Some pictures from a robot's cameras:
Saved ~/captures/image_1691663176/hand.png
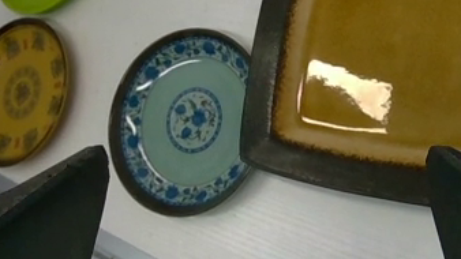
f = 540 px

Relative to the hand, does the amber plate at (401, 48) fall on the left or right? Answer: right
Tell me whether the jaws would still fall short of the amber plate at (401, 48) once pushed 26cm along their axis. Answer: no
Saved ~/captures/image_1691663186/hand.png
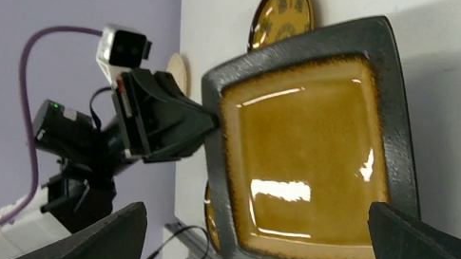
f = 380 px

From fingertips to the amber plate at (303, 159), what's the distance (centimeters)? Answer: around 15.0cm
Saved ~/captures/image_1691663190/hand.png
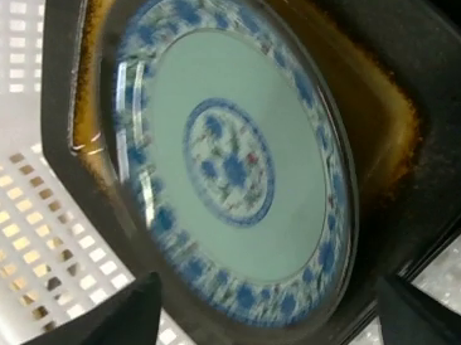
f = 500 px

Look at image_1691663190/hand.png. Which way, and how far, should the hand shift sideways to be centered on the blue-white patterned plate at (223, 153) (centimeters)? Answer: left 1.7cm
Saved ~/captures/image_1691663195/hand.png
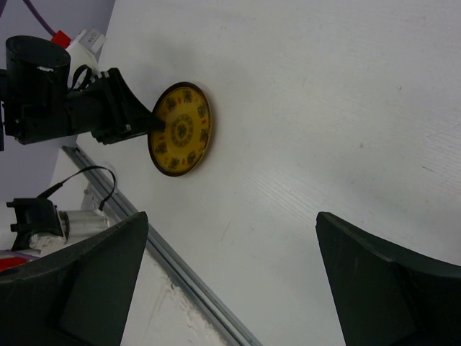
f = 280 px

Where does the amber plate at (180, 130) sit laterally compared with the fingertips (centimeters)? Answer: left 8.3cm
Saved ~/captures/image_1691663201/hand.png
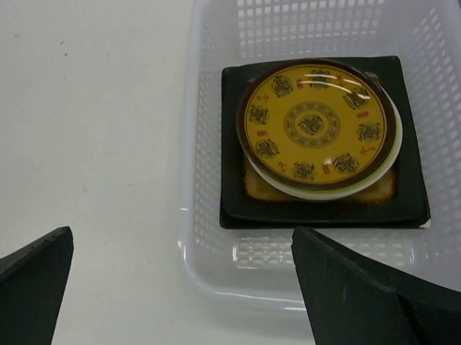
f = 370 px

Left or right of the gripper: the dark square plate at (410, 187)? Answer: right
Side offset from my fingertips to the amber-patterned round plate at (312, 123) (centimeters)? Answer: right 13.5cm
